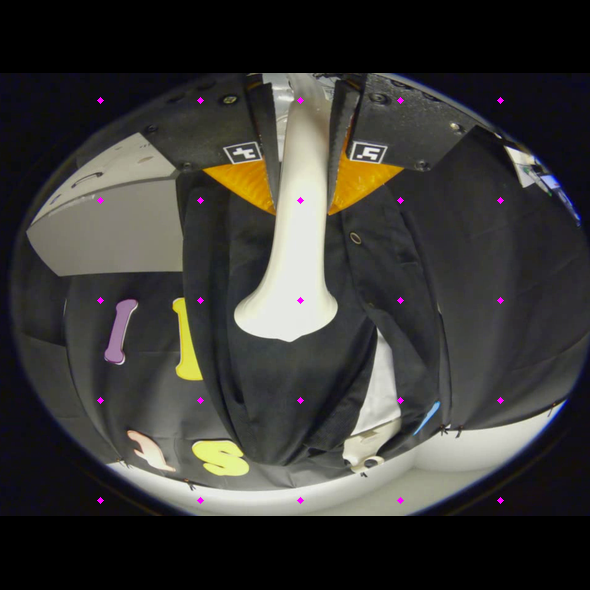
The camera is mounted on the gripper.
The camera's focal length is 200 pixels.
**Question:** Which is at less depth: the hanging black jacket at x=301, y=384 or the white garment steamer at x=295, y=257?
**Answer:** The white garment steamer

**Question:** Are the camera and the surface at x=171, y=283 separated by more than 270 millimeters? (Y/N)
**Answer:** Y

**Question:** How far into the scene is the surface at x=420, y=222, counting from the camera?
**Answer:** About 846 millimeters

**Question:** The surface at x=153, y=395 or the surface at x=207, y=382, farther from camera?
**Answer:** The surface at x=153, y=395

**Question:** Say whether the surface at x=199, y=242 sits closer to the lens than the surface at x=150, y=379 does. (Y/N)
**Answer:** Y

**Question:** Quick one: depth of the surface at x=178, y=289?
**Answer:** About 617 millimeters

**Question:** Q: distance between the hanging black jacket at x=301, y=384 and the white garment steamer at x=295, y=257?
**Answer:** About 185 millimeters

